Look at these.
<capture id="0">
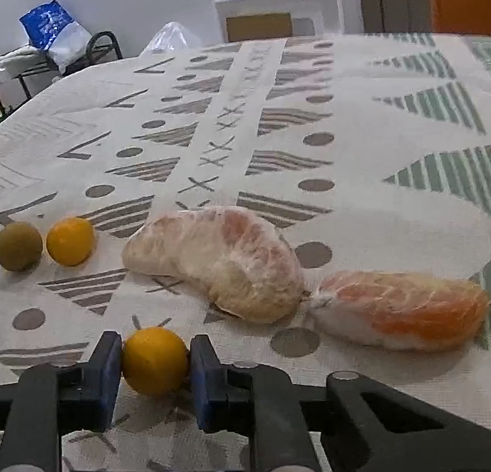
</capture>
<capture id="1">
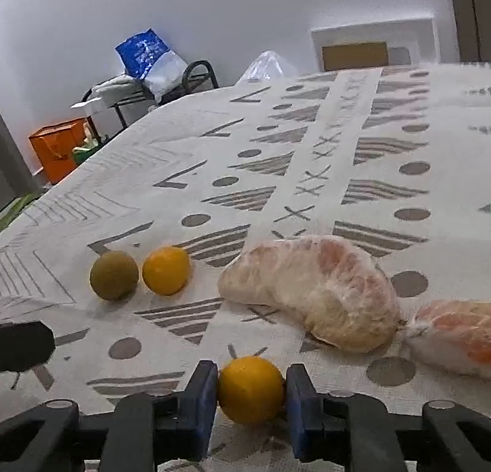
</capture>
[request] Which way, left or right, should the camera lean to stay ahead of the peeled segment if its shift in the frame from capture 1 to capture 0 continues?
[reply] left
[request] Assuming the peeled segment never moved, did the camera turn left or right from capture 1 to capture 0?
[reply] right
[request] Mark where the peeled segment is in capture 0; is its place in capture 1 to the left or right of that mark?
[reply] right
